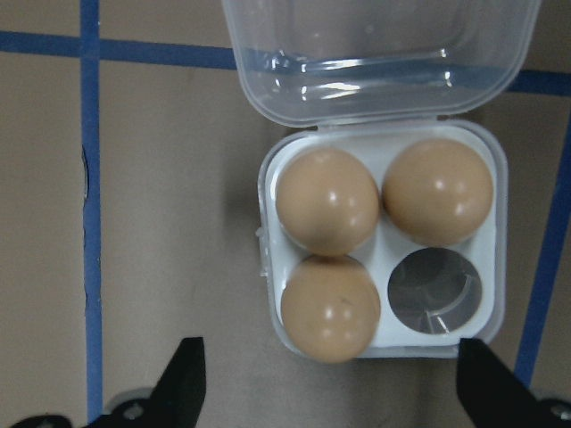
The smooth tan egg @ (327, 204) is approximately 3.9 cm in width.
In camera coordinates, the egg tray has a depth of 16.8 cm.
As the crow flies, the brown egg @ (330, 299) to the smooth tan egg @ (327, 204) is 3.7 cm.
